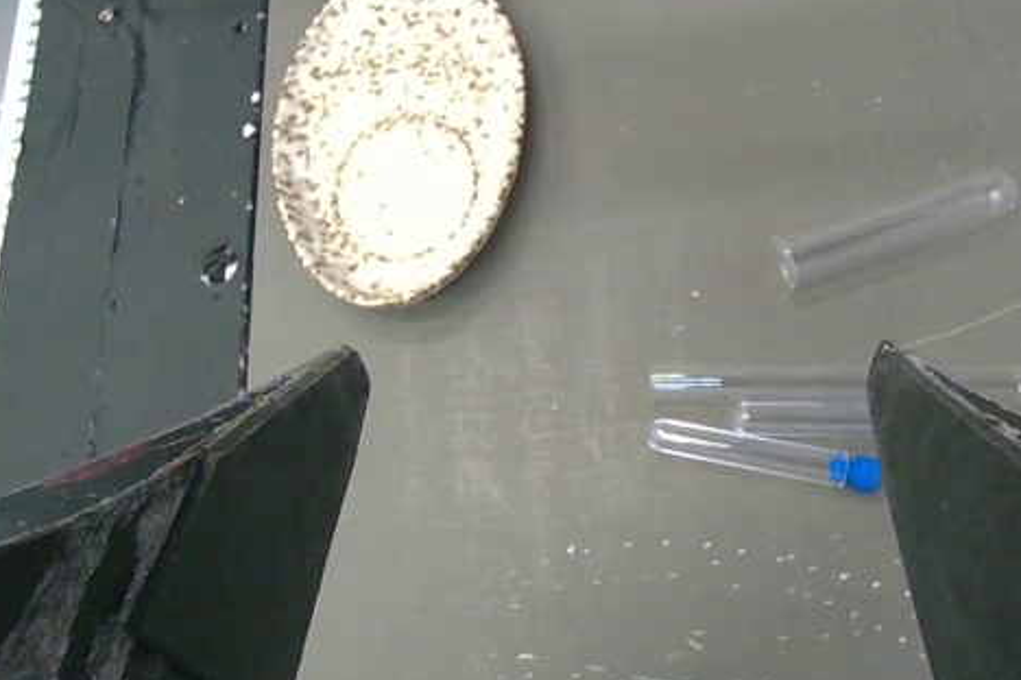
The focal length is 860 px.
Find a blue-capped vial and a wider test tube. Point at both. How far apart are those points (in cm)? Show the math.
Blue-capped vial: pixel (764, 454), depth ≈ 33.0 cm
Wider test tube: pixel (895, 229), depth ≈ 35.2 cm
Offset in the image plane ≈ 10.5 cm
Depth offset = 35.2 - 33.0 = 2.2 cm
Total distance = sqrt(offset in the image plane^2 + depth offset^2) = sqrt(10.5^2 + 2.2^2) = 10.7 cm
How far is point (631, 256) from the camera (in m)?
0.36
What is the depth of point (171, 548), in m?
0.09
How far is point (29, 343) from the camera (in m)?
0.37
